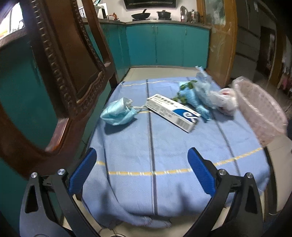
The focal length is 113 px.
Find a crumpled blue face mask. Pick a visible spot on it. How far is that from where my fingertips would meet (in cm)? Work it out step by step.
Where the fingertips would meet: pixel (140, 146), depth ≈ 13.1 cm
Crumpled blue face mask: pixel (119, 113), depth ≈ 23.5 cm
Forward = object depth − fingertip depth = 23.5 − 13.1 = 10.4 cm
Right of the fingertips ≈ -4.7 cm
Down from the fingertips ≈ -4.5 cm
Straight-line distance = √(forward² + right² + down²) = √(10.4² + (-4.7)² + (-4.5)²) = 12.3 cm
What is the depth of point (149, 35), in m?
1.33
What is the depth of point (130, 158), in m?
0.20
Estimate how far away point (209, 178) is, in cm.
6.3
